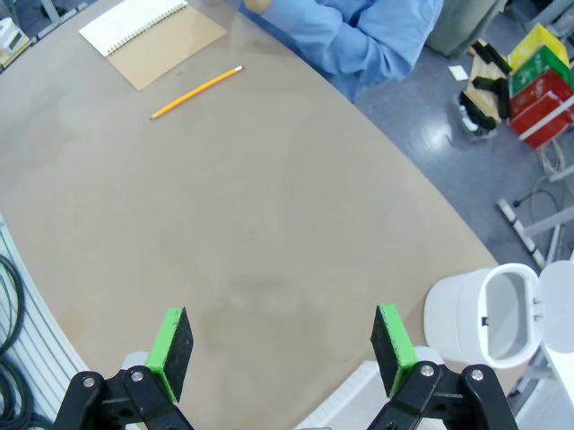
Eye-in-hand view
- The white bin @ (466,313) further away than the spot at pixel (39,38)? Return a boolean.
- false
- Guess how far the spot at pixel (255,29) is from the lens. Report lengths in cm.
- Maybe 55.6 centimetres.
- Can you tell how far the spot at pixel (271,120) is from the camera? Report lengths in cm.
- About 50.6 centimetres.
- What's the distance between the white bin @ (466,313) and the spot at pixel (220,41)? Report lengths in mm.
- About 601 millimetres, straight-line.
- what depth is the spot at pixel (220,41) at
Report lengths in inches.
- Approximately 21.2 inches.
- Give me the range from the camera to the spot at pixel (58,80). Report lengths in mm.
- It's roughly 485 millimetres from the lens.
